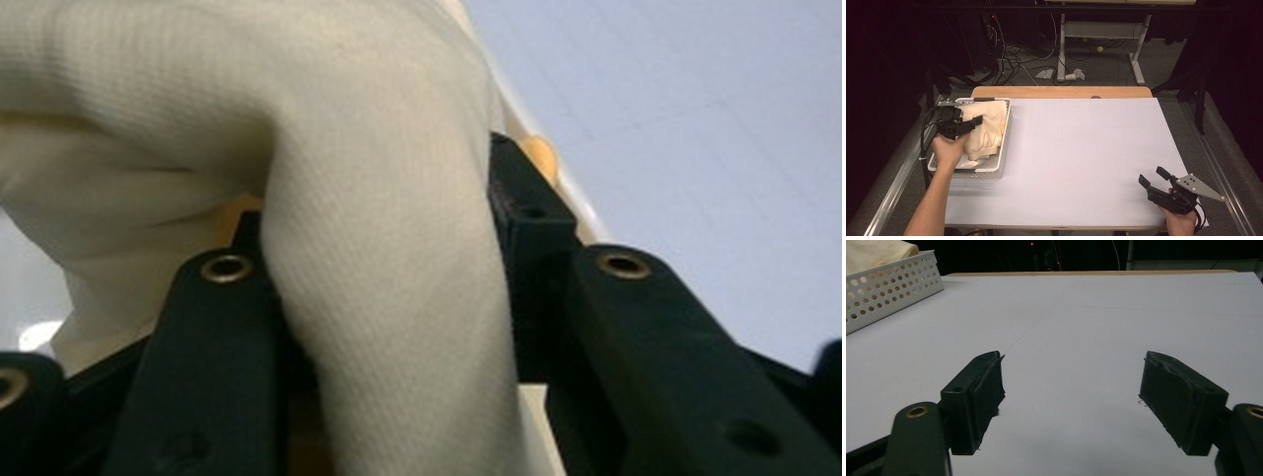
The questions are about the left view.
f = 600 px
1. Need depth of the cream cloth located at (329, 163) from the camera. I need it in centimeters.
7.3 centimeters.
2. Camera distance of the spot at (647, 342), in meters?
0.068 meters.
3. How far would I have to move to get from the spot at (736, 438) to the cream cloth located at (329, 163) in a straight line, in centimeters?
5.1 centimeters.
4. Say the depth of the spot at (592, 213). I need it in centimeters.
17.5 centimeters.
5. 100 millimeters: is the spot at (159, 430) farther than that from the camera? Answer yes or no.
No.
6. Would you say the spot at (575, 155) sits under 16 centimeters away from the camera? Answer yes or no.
No.
